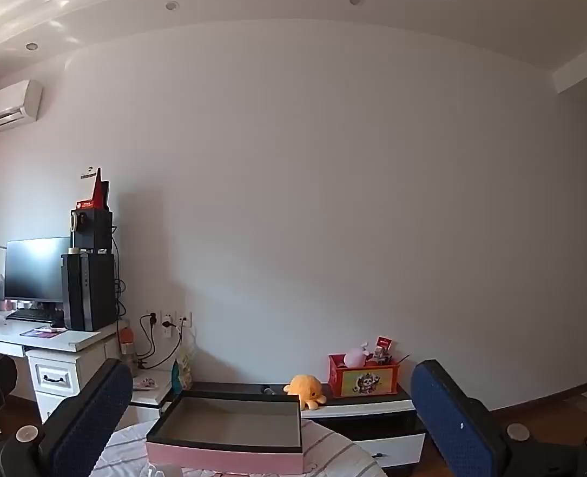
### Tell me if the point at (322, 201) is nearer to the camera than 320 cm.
Yep

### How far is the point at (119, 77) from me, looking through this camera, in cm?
Maybe 174.8 cm.

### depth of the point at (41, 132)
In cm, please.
It's about 169.2 cm away.

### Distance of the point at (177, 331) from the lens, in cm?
It's about 163.3 cm away.

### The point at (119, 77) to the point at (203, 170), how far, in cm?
approx 91.4 cm

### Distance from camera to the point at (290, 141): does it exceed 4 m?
Nope

